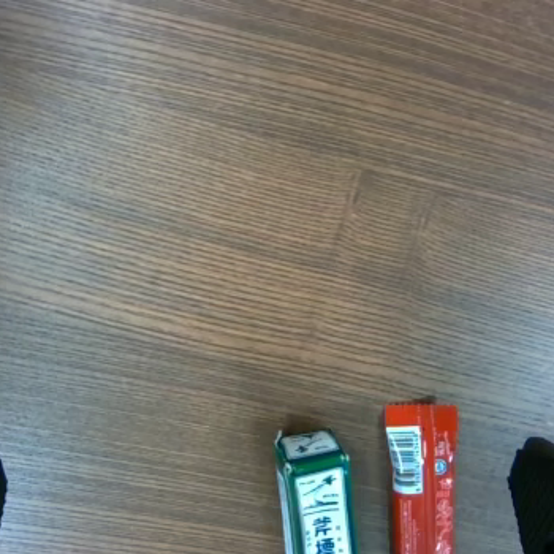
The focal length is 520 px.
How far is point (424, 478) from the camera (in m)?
0.246
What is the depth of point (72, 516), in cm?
24.2
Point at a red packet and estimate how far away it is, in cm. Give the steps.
Location: (420, 421)
Edges: (393, 486), (453, 486)
Size in pixels = 453 − 393 = 60 px
Physical size ≈ 3.0 cm
Distance = focal length × physical size / size in pixels = 520 × 3.0 / 60 = 26.0 cm
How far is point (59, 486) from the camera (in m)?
0.239
